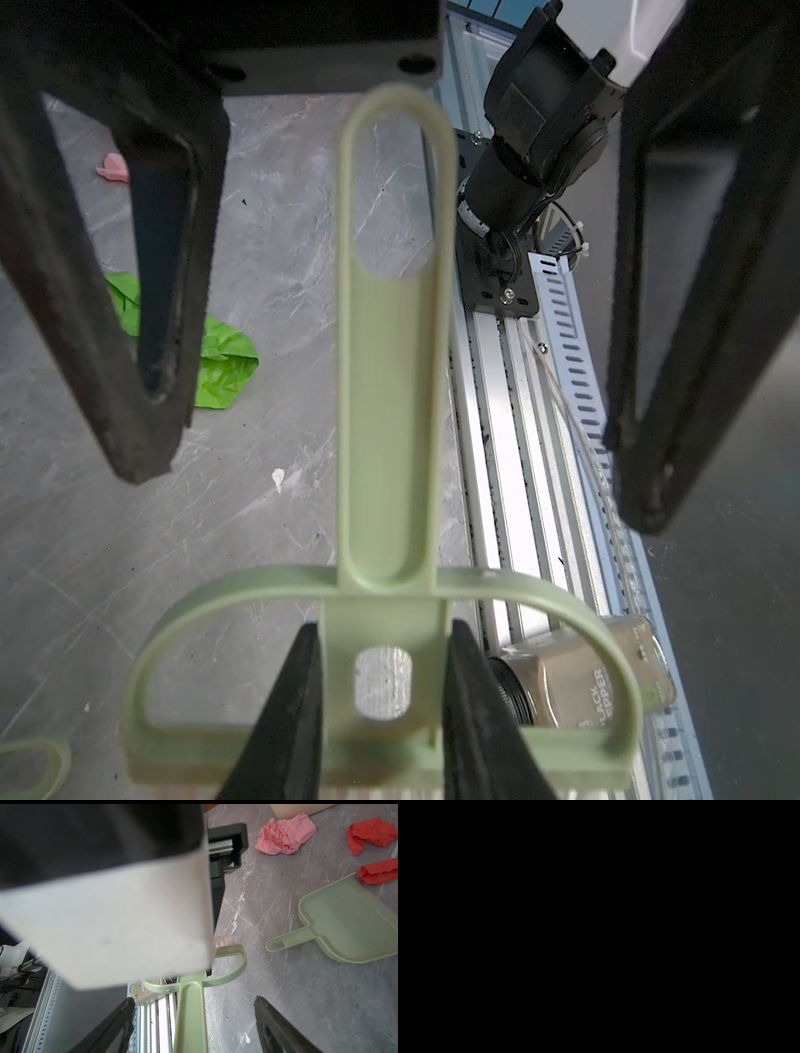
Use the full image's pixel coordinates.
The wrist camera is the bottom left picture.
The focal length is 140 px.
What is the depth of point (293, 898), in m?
0.278
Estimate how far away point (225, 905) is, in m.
0.337
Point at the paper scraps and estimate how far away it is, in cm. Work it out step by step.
Location: (284, 836)
Edge pixels: (283, 819), (288, 854)
Size in the image = √((288 − 283)² + (854 − 819)²) = 35 px
True size ≈ 8.5 cm
Depth = focal length × true size / size in the image = 140 × 8.5 / 35 = 34.0 cm
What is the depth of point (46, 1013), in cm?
47.0
